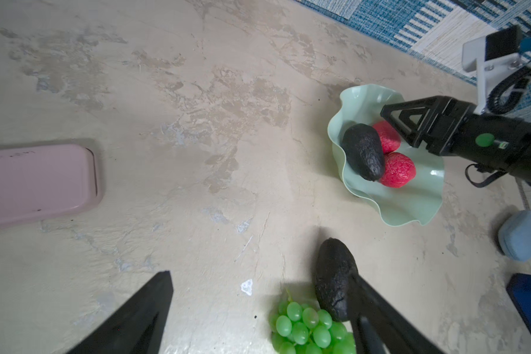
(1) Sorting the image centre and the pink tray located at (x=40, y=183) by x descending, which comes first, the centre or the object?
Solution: The centre
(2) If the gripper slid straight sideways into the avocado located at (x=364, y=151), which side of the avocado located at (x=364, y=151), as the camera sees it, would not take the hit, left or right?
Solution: Right
